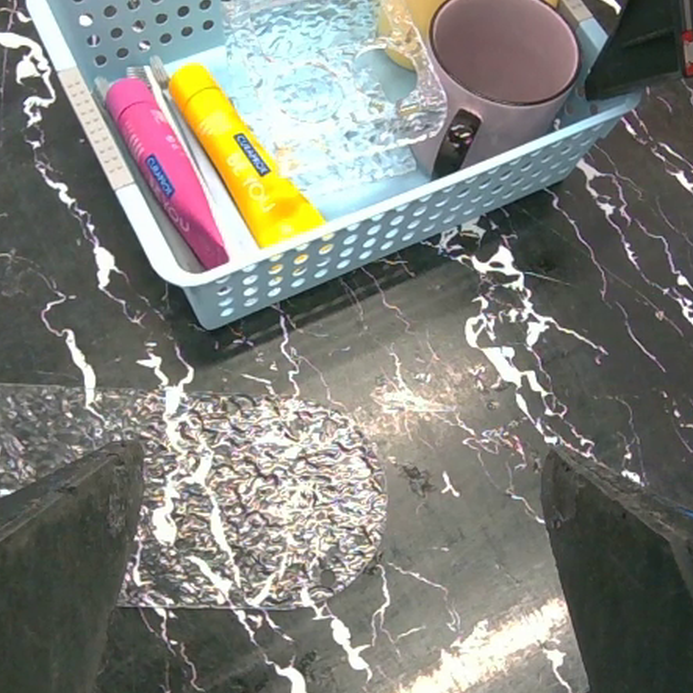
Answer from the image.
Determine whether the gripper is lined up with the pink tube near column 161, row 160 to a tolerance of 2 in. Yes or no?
no
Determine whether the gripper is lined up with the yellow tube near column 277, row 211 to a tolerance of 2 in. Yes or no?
no
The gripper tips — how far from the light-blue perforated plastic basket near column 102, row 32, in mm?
372 mm
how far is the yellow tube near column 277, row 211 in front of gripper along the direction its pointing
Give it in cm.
25.5 cm
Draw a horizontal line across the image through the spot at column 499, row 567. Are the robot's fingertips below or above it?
above
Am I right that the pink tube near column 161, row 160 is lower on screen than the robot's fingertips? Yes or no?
no
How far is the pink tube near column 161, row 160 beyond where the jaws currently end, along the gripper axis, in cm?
27.6 cm
